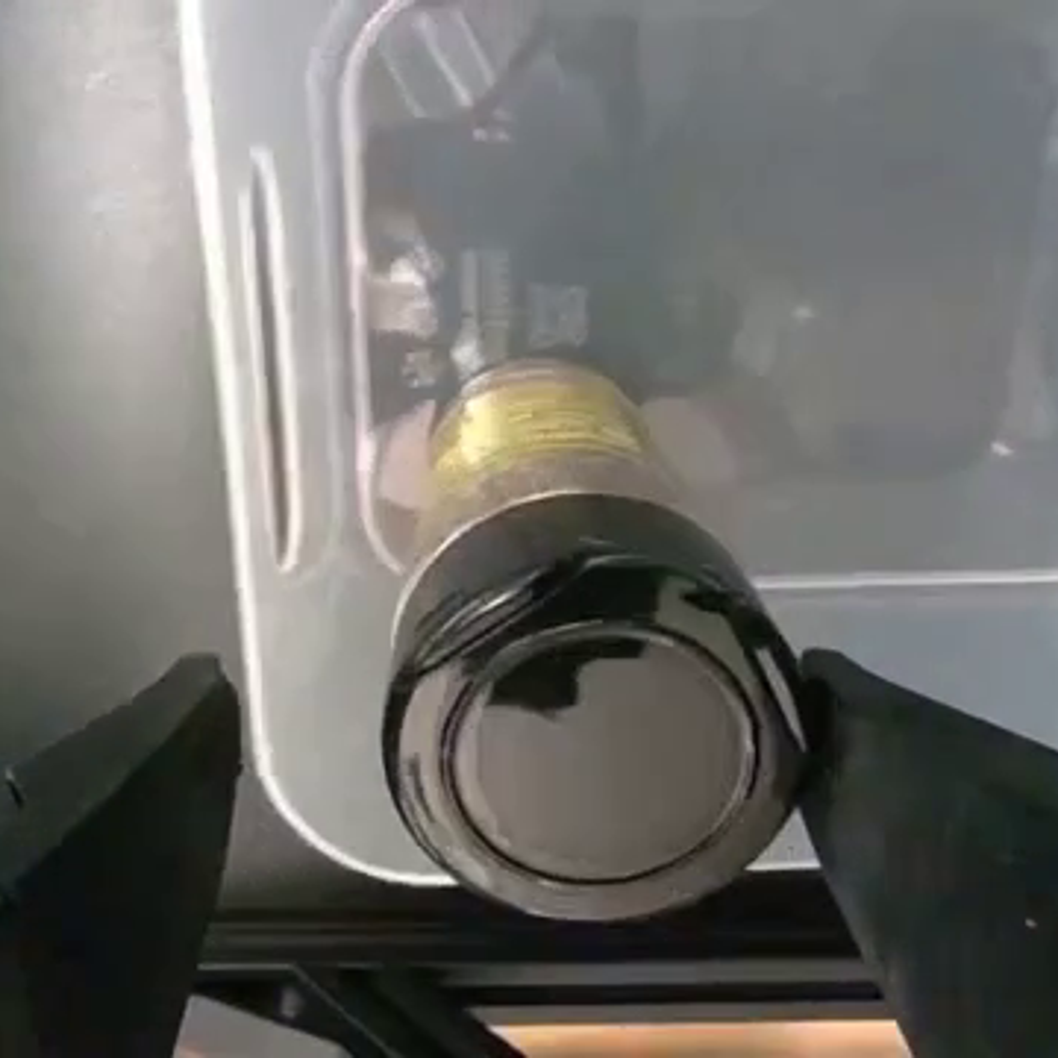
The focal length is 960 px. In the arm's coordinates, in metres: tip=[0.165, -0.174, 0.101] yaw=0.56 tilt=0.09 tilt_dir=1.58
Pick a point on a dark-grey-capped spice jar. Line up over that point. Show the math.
Dark-grey-capped spice jar: pixel (586, 706)
Spot straight below the gripper: (511, 703)
Error right in the image ≈ 0.005 m
Error up in the image ≈ 0.006 m
Image right, in the arm's axes = (cos(yaw), sin(yaw)) = (cos(0.56), sin(0.56)) = (0.847, 0.531)
Image up, in the arm's axes = (-sin(yaw), cos(yaw)) = (-0.531, 0.847)
Move = error right · image right + error up · image up = 0.005 · (0.847, 0.531) + 0.006 · (-0.531, 0.847) = (0.001, 0.008) m
Target = tip + move = (0.165, -0.174) + (0.001, 0.008) = (0.166, -0.166) m
Distance to move = √(0.001² + 0.008²) = 0.008 m
Lined up to begin with (within 0.02 m)? 0.008 < 0.02, so yes
